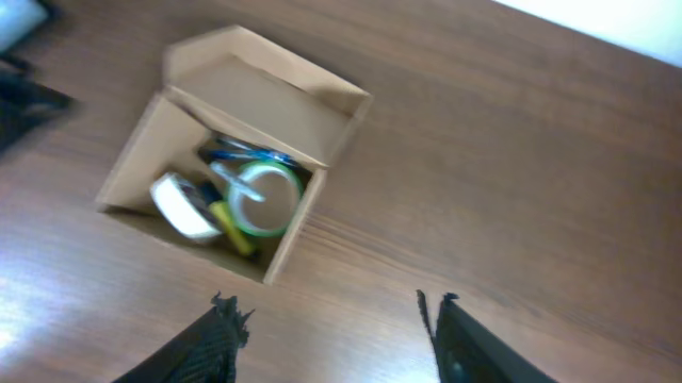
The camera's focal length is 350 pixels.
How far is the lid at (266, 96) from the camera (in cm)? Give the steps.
Actual size ≈ 22.1 cm
Endpoints: (170, 47), (347, 138)
Size in the image = √((347 - 170)² + (138 - 47)²) = 199 px
Depth = focal length · actual size / size in the image = 350 · 22.1 / 199 = 38.9 cm
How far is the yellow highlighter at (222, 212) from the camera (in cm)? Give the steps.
Actual size ≈ 11.4 cm
Endpoints: (203, 184), (252, 257)
Size in the image = √((252 - 203)² + (257 - 184)²) = 88 px
Depth = focal length · actual size / size in the image = 350 · 11.4 / 88 = 45.3 cm
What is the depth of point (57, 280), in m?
0.433
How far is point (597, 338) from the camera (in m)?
0.468
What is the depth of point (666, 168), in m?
0.501
